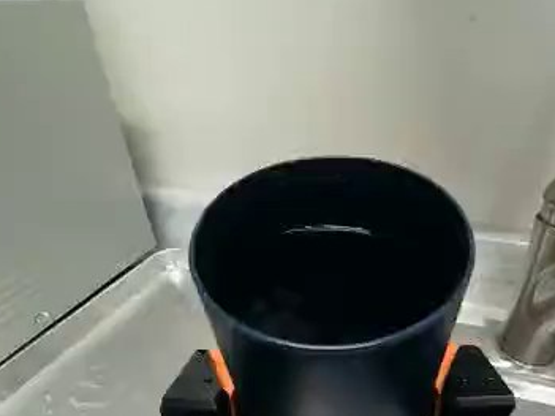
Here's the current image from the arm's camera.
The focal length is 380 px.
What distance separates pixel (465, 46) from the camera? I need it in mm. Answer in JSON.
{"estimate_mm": 364}
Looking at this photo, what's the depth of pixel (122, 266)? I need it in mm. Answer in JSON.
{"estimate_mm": 509}
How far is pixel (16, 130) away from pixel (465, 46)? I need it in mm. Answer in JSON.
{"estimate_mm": 421}
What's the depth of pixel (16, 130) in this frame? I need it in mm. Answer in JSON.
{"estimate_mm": 388}
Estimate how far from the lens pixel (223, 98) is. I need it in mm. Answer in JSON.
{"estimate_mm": 500}
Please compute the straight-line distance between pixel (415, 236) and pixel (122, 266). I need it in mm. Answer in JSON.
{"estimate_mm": 457}
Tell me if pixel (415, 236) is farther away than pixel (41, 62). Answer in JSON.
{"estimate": false}
